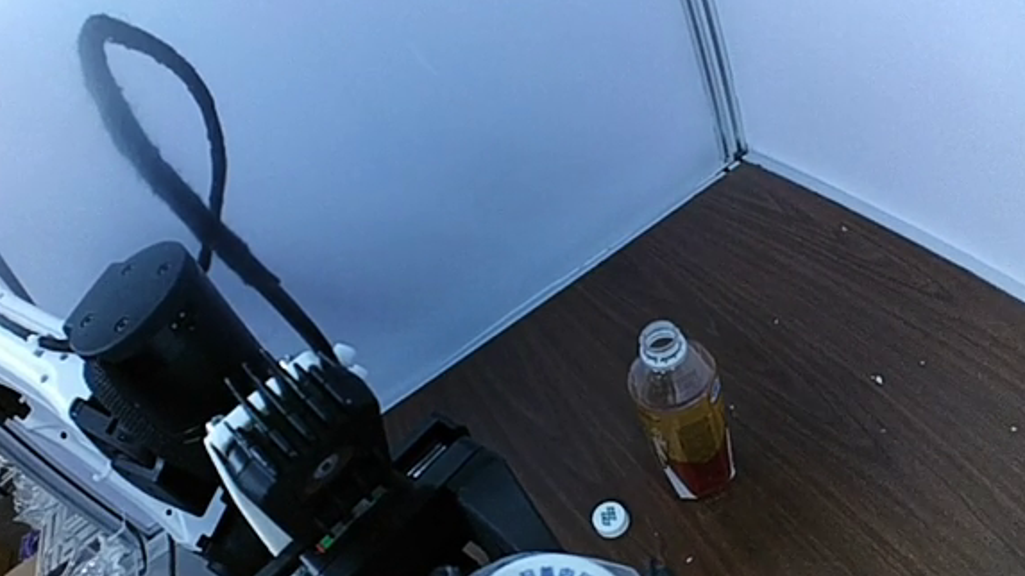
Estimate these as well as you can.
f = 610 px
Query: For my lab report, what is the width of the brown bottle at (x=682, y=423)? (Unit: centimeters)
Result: 6 cm
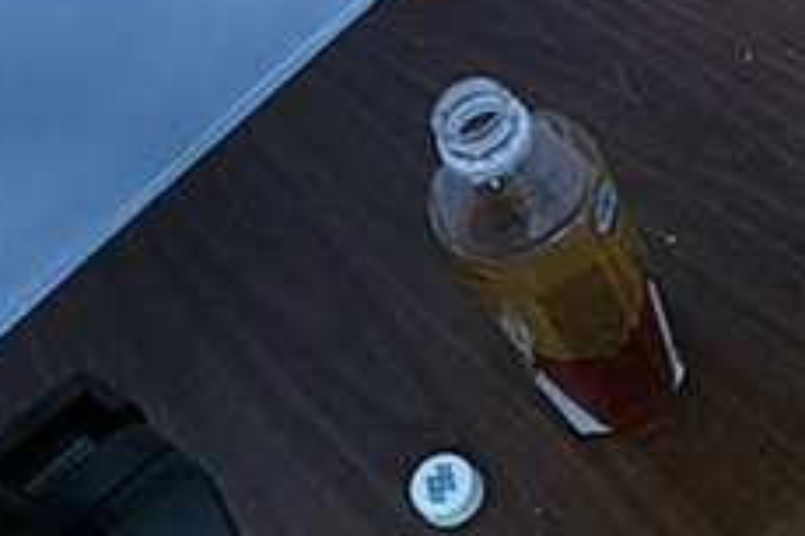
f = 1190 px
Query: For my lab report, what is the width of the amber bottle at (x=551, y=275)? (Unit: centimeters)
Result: 6 cm
